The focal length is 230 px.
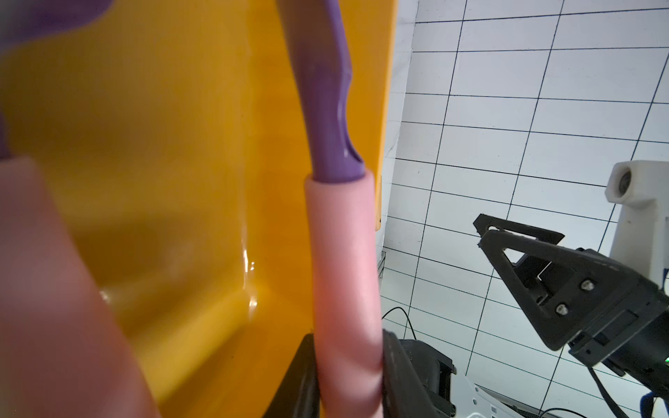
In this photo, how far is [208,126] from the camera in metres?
0.094

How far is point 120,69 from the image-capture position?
0.215 feet

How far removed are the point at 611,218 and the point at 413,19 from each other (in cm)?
53.0

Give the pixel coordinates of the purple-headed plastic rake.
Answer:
(344, 260)

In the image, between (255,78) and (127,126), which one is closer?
(127,126)

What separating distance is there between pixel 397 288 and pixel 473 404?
1.136ft

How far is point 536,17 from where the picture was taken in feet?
1.472

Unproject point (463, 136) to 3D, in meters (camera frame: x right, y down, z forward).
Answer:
(0.270, -0.153, 0.526)

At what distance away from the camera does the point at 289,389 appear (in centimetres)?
6.5

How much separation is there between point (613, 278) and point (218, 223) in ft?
0.748

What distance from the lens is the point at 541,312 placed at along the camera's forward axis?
16.2cm

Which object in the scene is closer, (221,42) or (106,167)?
(106,167)

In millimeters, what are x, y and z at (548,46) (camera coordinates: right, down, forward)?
(396, -294, 450)

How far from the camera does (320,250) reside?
6.4cm

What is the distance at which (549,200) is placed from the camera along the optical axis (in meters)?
0.491

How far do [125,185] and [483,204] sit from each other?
1.994ft

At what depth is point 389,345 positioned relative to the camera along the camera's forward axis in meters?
0.082

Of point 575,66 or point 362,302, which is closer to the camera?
point 362,302
